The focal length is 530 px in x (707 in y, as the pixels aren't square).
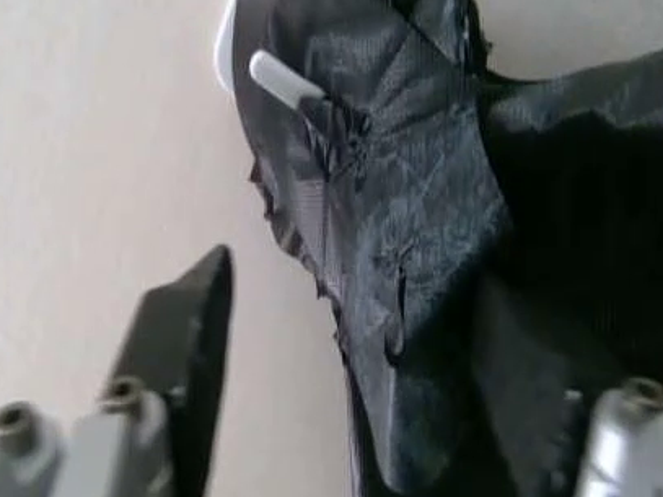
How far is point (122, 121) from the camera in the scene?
21.2 cm

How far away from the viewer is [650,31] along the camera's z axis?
6.04 inches

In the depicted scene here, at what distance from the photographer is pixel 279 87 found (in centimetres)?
13.8

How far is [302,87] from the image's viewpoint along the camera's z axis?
0.14 meters

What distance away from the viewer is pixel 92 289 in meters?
0.24

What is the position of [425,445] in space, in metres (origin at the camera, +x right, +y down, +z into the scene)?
(0.022, 0.036, 0.130)

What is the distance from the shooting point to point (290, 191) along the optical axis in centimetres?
14.8

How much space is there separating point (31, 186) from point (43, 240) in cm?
2.0

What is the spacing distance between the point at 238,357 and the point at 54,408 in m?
0.13

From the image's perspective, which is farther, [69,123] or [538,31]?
[69,123]

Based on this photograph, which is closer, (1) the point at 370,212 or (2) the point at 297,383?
(1) the point at 370,212

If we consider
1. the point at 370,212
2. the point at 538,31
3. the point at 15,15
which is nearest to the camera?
the point at 370,212

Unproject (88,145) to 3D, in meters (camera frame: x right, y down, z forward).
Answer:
(-0.105, -0.033, 0.220)

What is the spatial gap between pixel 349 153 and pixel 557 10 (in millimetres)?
75

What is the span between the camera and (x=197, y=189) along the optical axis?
0.21 m

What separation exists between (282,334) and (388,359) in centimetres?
9.9

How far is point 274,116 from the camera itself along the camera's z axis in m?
0.14

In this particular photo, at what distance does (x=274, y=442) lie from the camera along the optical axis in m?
0.23

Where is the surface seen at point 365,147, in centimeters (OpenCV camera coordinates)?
(0.7, -1.8, 12.7)

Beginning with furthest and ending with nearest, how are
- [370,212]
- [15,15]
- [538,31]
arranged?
1. [15,15]
2. [538,31]
3. [370,212]

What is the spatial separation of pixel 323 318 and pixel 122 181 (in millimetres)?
96

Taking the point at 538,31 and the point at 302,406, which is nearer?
the point at 538,31
